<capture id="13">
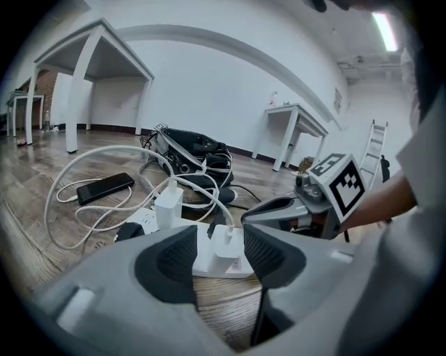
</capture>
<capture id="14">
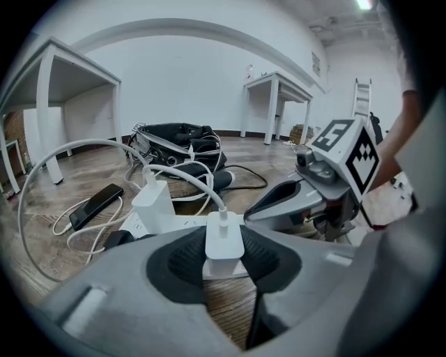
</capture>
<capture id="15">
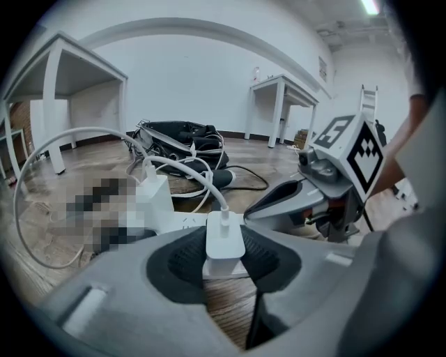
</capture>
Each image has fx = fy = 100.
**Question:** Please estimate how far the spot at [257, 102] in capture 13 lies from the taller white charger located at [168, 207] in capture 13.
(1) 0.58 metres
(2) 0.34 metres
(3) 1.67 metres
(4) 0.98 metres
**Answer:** (3) 1.67 metres

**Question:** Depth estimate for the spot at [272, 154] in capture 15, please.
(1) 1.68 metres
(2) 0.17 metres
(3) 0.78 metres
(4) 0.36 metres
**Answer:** (3) 0.78 metres

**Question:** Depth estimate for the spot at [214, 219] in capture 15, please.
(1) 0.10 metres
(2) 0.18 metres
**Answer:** (1) 0.10 metres

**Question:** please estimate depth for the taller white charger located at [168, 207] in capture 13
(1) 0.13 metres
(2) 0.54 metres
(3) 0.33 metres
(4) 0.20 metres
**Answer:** (1) 0.13 metres

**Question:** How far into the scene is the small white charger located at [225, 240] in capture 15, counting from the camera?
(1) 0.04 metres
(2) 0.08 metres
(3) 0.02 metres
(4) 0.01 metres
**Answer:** (2) 0.08 metres

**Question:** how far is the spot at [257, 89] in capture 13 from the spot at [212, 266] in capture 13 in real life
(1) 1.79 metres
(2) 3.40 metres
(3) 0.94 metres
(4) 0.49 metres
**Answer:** (1) 1.79 metres

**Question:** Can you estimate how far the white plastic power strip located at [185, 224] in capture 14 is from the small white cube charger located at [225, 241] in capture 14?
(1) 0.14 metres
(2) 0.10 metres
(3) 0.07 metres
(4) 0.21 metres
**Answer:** (2) 0.10 metres

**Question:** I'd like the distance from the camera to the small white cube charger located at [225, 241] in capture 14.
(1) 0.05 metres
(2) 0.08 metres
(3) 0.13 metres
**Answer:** (2) 0.08 metres

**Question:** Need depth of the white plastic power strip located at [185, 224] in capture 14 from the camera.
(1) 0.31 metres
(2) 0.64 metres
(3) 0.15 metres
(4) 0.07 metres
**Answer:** (3) 0.15 metres

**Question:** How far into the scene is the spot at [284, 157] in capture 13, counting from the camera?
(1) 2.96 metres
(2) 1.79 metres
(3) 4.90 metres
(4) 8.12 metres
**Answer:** (2) 1.79 metres

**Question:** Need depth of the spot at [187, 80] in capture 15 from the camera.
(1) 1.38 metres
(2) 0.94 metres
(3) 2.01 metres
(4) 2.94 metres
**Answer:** (2) 0.94 metres

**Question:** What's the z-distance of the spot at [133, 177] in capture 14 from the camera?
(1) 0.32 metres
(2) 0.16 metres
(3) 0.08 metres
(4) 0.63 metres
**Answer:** (1) 0.32 metres

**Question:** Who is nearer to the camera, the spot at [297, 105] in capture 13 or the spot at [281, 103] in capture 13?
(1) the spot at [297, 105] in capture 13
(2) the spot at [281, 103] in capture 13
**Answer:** (1) the spot at [297, 105] in capture 13

